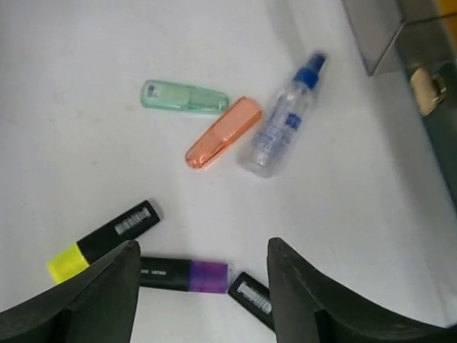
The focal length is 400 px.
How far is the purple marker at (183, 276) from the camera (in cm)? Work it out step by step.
Real size ≈ 2.5 cm
Opposite edges: (183, 290), (185, 260)
Size in the image = √((185 − 183)² + (290 − 260)²) = 30 px
Depth = focal length × real size ÷ size in the image = 400 × 2.5 ÷ 30 = 33.3 cm
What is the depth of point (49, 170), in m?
0.383
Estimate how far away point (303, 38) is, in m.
0.404
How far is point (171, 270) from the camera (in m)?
0.341
